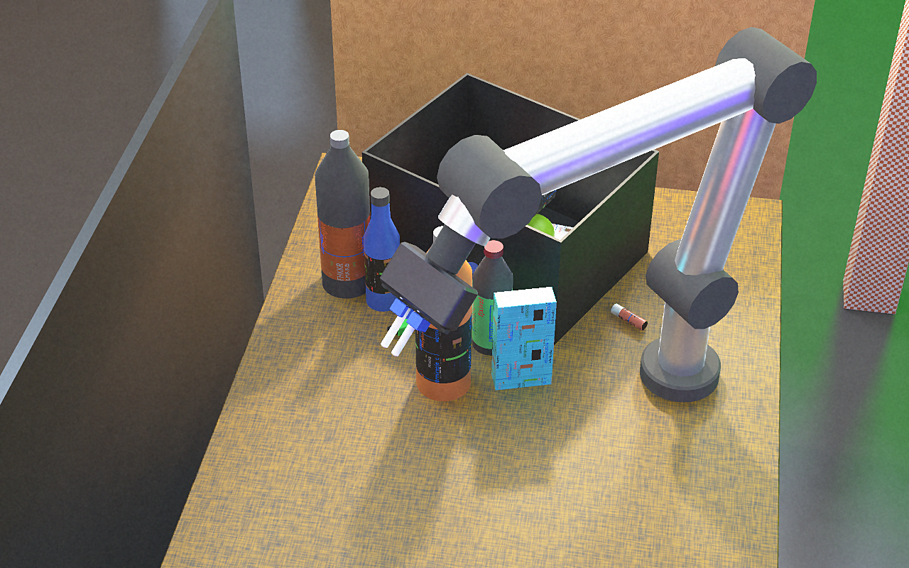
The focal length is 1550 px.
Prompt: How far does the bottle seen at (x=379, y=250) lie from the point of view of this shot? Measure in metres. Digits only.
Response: 2.54

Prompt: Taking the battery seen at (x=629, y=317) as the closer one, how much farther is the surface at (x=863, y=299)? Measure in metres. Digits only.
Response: 1.24

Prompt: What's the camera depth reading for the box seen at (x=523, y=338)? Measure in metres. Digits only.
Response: 2.42

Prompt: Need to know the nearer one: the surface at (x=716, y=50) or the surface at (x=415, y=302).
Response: surface at (x=415, y=302)

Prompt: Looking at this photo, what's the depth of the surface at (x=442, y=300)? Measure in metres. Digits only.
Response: 2.04

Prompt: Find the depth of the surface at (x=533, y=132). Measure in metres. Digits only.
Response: 2.76

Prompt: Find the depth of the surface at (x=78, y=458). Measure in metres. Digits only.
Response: 2.27

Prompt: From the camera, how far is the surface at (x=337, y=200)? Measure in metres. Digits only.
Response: 2.52

